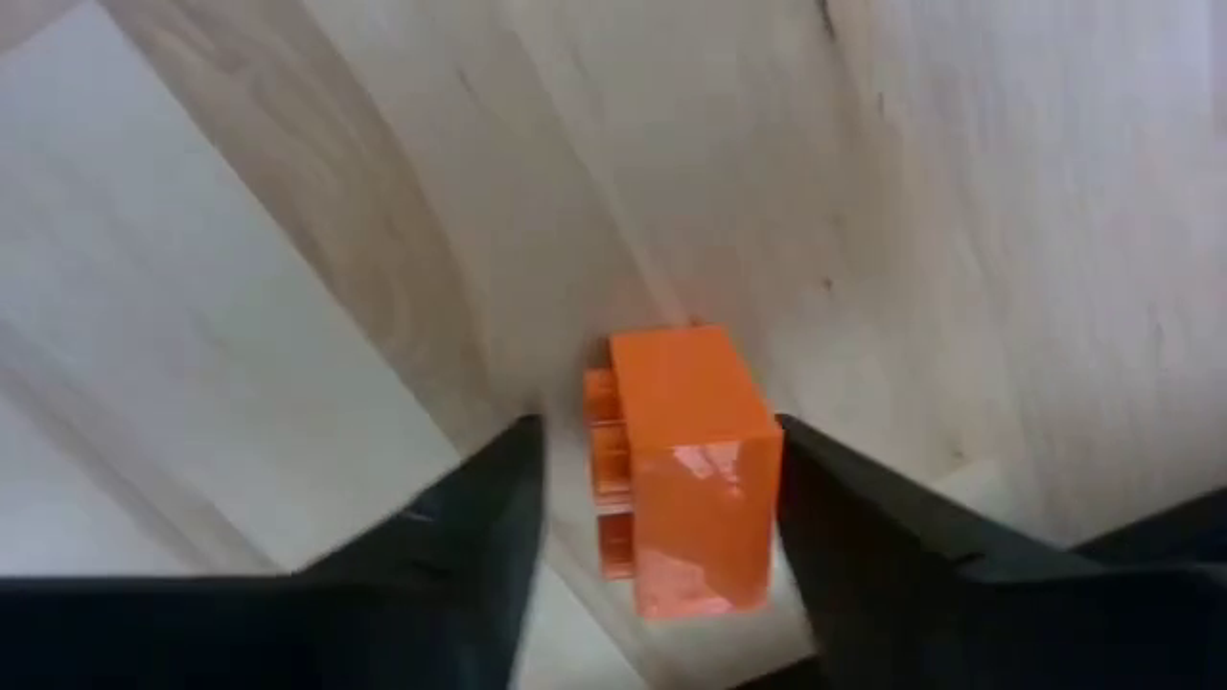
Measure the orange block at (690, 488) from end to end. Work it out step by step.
True size ≈ 4.3 cm
Endpoints: (674, 330), (704, 614)
Size in pixels = √((704 - 674)² + (614 - 330)²) = 286 px
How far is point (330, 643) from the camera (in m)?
0.038
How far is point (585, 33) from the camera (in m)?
0.084
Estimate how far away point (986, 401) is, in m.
0.118
